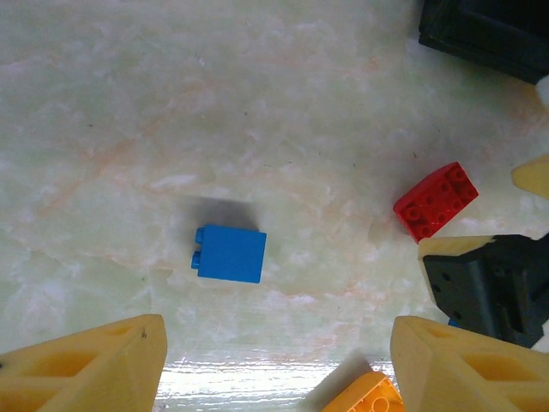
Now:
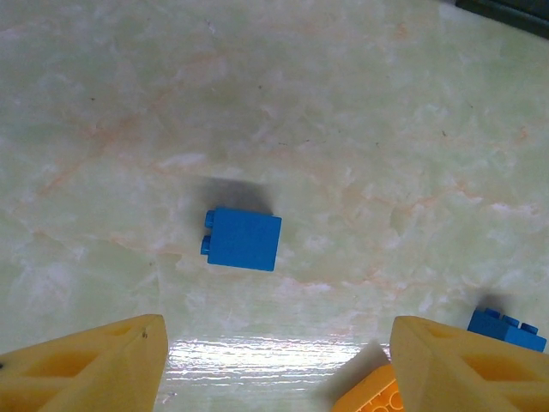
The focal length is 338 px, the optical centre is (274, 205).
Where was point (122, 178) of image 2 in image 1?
[117, 198]
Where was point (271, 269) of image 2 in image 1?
[257, 281]
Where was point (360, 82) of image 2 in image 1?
[337, 109]
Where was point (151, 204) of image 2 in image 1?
[144, 223]
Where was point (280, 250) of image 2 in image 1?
[265, 264]
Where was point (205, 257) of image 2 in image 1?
[195, 271]
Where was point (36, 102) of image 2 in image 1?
[37, 129]
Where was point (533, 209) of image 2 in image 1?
[499, 222]
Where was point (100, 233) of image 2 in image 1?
[96, 250]
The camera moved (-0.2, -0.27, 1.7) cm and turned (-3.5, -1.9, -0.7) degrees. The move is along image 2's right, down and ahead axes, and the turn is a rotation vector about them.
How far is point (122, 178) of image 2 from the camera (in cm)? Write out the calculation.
In image 1: (117, 198)
Lens distortion: small
Without the rotation = (117, 198) rotated by (3.5, 1.9, 0.7) degrees = (130, 176)
Shift in x = 130 - 122 = 8 px, too small to triangulate
Estimated depth: about 21.1 cm
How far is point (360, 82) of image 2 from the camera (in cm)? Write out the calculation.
In image 1: (337, 109)
Lens distortion: small
Without the rotation = (337, 109) rotated by (3.5, 1.9, 0.7) degrees = (351, 86)
Shift in x = 351 - 360 = -9 px, too small to triangulate
Estimated depth: about 23.3 cm
